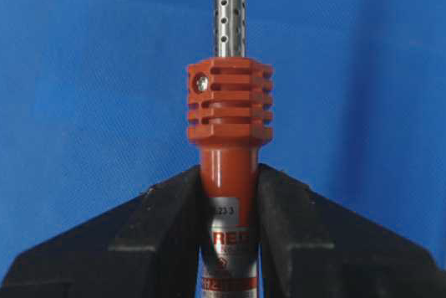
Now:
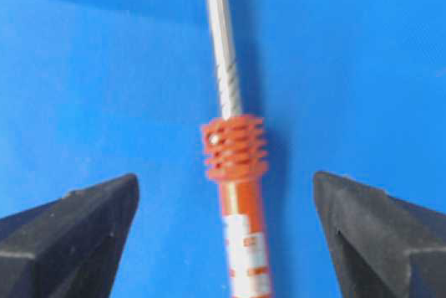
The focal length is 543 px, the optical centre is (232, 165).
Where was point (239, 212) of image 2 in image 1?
moved
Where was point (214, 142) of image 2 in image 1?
moved
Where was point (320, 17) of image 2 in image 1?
out of view
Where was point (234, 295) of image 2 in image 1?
moved
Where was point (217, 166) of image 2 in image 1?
moved
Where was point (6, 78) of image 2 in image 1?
out of view
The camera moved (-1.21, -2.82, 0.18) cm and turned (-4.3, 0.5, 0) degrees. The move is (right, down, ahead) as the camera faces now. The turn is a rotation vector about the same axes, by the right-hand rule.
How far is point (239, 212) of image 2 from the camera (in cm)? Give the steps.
In image 1: it moved, so can't triangulate
Depth ≈ 19.3 cm
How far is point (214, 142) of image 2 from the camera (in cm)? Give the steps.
In image 1: it moved, so can't triangulate
Depth ≈ 19.9 cm
